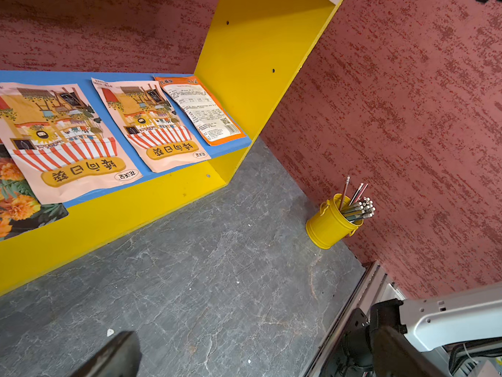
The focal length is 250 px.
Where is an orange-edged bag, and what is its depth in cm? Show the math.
Location: (186, 90)
Endpoints: (175, 76), (228, 141)
Size in the image = √((228 - 175)² + (141 - 76)²) = 84 px
Actual size ≈ 17.0 cm
Depth = focal length × actual size / size in the image = 250 × 17.0 / 84 = 50.6 cm
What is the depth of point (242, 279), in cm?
48.4
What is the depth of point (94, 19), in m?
0.483
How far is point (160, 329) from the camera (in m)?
0.365
